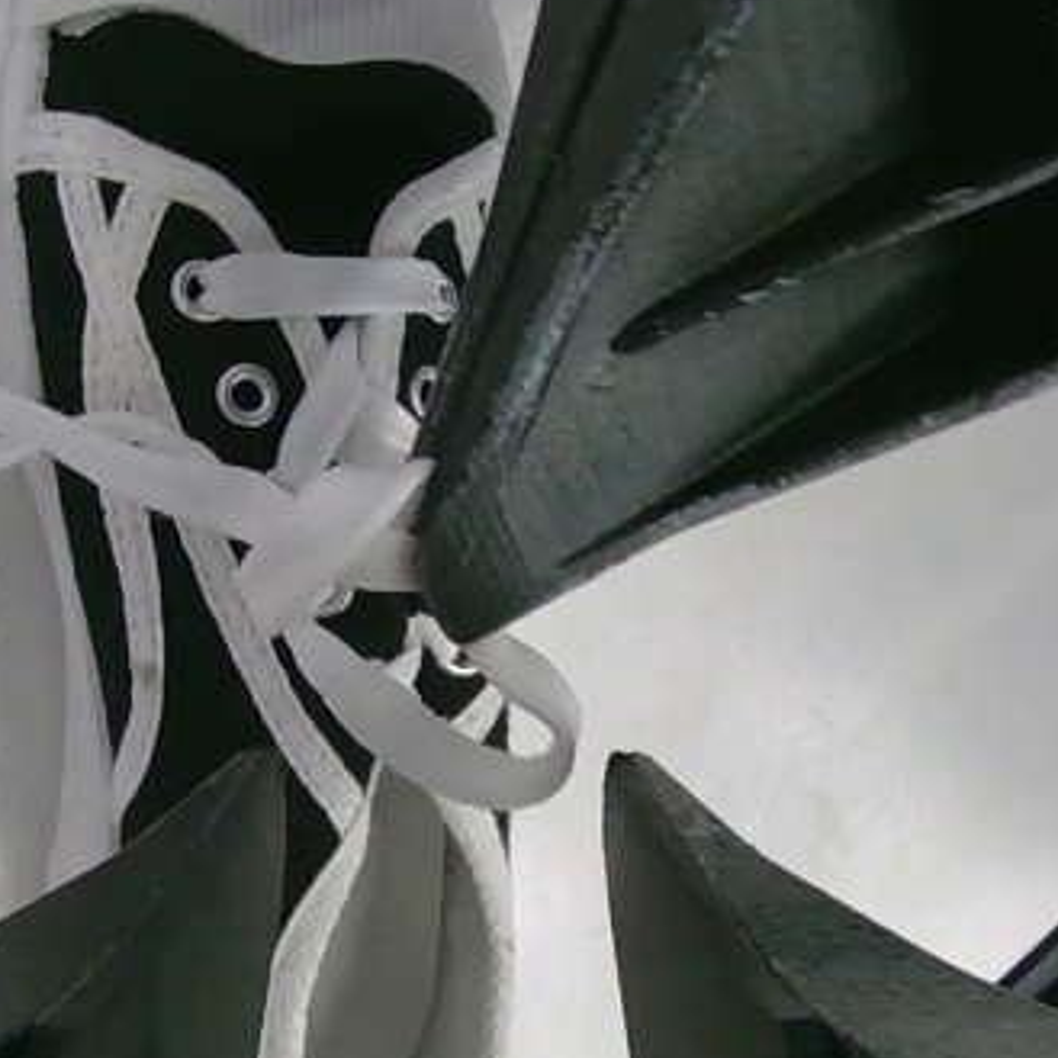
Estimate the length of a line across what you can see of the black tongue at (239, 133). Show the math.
Real span ≈ 5.8 cm
Opposite edges: (47, 96), (429, 171)
Apparent span = sqrt((429 - 47)^2 + (171 - 96)^2) = 389 px
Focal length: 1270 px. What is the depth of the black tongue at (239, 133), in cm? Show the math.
Depth = focal length * real span / apparent span = 1270 * 5.8 / 389 = 18.9 cm
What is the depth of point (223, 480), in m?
0.14
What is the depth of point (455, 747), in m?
0.15
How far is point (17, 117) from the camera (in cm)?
17.2
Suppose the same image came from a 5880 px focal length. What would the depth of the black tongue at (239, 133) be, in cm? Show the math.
Depth = focal length * real span / apparent span = 5880 * 5.8 / 389 = 87.7 cm
